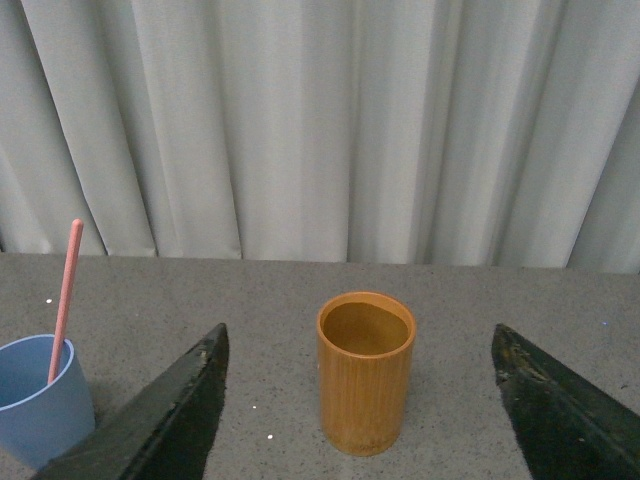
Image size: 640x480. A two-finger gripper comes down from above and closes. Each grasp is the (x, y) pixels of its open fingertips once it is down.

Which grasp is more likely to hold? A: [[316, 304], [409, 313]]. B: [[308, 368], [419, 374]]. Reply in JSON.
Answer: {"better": "B", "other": "slips"}

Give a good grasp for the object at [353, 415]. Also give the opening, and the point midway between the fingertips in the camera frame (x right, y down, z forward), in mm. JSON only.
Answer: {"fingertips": [[312, 340], [416, 351]], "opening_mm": 90, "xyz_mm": [38, 87, 344]}

